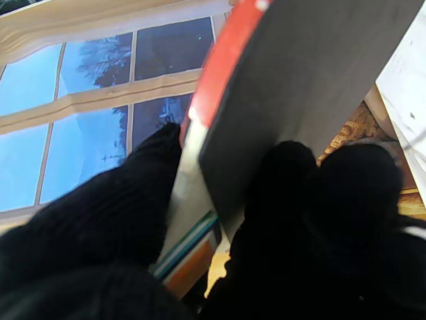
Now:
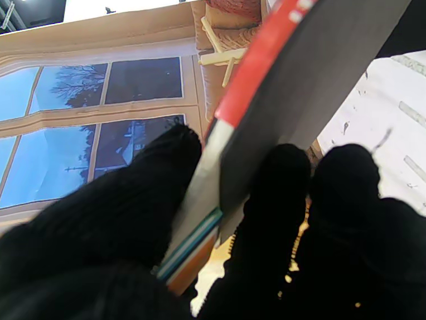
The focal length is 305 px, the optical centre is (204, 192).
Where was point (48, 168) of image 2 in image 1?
[84, 157]
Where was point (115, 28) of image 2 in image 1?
out of view
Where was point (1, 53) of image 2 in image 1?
[22, 31]
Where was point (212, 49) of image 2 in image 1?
hidden
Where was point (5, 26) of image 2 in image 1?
out of view
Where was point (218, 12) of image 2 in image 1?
out of view
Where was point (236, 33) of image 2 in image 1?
out of view
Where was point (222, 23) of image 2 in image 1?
out of view
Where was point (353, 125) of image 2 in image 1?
out of view
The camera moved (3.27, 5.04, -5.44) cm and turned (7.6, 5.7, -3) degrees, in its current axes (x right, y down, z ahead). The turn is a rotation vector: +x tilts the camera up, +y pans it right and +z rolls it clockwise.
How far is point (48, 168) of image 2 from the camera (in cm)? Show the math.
Same point in image 1: (84, 157)
Lens distortion: small
Corrected for the turn = (84, 157) rotated by (-7.6, -5.7, 3) degrees = (50, 190)
Parallax in y = 190 − 168 = 22 px
Pixels from centre = 190 − 192 = -2 px
Depth = (focal length × move down − pixels from centre × move ahead) ÷ parallax = (305 × 5.04 − (-2) × (-5.44)) ÷ 22 = (1537.2 − 10.88) ÷ 22 = 1526.32 ÷ 22 = 69.4 cm
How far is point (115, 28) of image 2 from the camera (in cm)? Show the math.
Same point in image 1: out of view, so can't triangulate
Depth ≈ 106.5 cm
